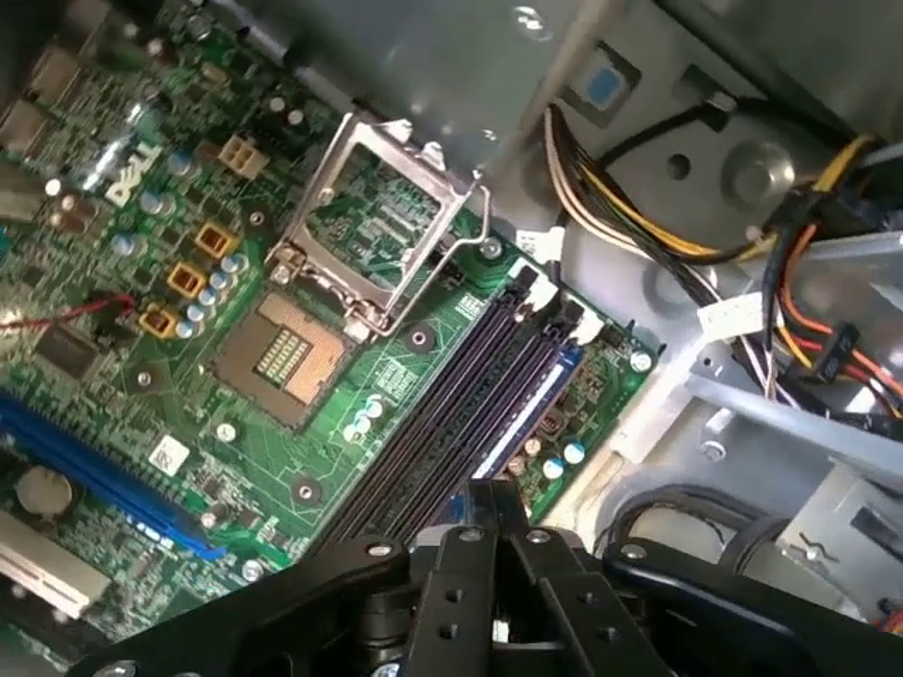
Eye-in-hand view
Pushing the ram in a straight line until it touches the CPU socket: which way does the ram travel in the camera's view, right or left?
left
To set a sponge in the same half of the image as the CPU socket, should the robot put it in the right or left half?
left
